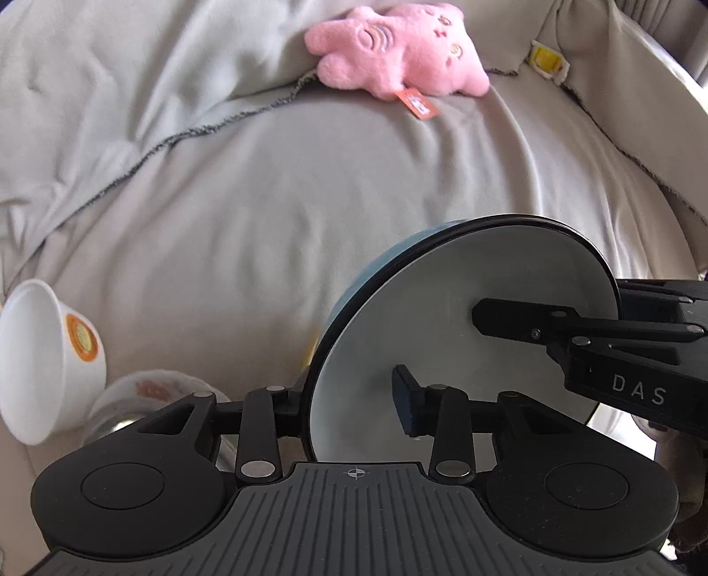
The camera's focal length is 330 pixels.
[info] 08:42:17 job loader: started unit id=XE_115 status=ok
How far is pixel 191,501 from where the picture was taken? [meters] 0.047
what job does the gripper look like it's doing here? picking up or moving a dish
How far does pixel 603,89 lie from the point of view of this shot? [meters] 0.383
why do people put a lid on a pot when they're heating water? a lid keeps the heat and steam in, so the water boils faster.
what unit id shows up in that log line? the unit id in the log line is XE_115.
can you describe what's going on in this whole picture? a black gripper is holding a round, pale dish with a dark rim over a light grey fabric surface. a pink plush toy lies at the top, and a white cup with an orange mark sits on the left next to a clear or shiny round dish. the fabric has dark seams running through it and a small yellow and white tag near the top right.
Depth estimate for pixel 501,117, please. [meters] 0.363
What's the camera depth reading for the grey sofa cover near 310,200? [meters] 0.308
